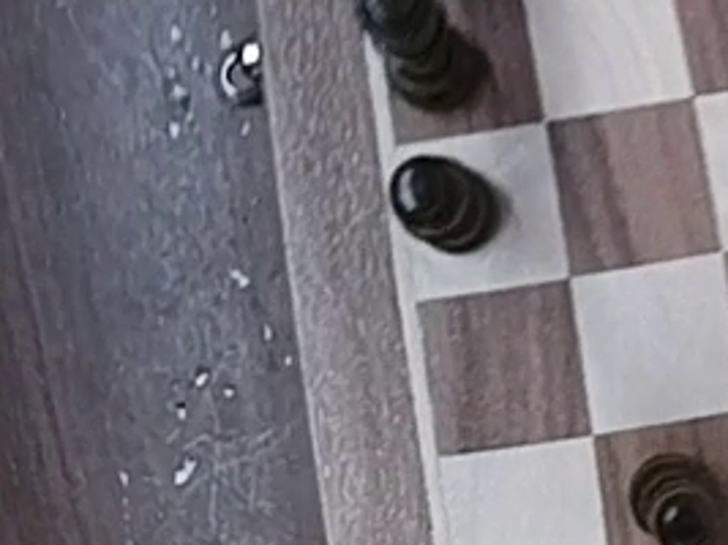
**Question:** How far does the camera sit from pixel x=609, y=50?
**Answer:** 17.2 centimetres.

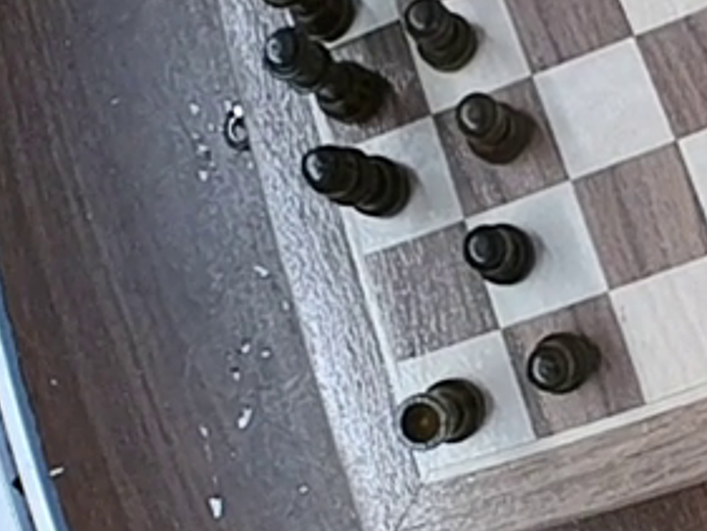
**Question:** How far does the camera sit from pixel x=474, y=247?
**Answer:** 20.8 centimetres.

